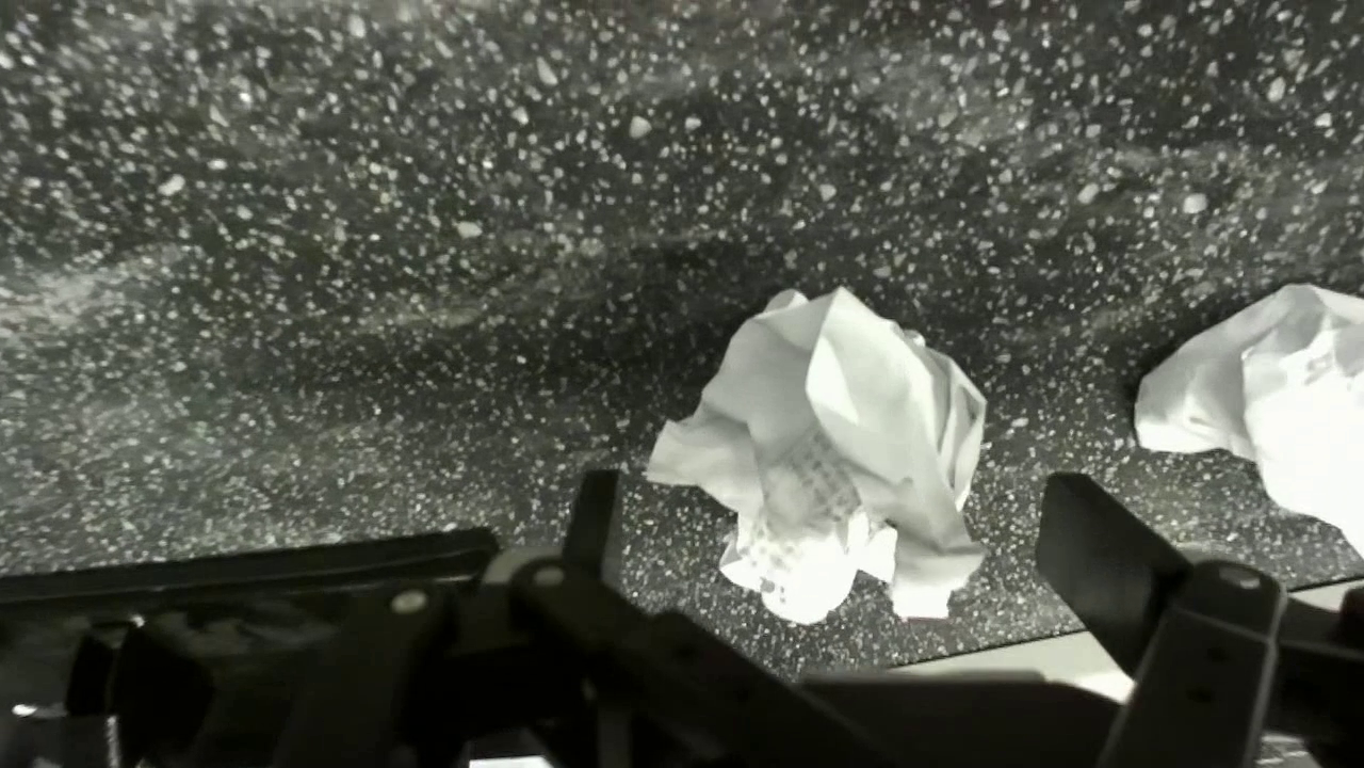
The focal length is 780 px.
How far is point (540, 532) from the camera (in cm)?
26.0
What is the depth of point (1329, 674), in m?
0.110
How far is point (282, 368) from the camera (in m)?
0.210
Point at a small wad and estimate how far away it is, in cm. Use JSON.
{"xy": [854, 404], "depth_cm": 15.3}
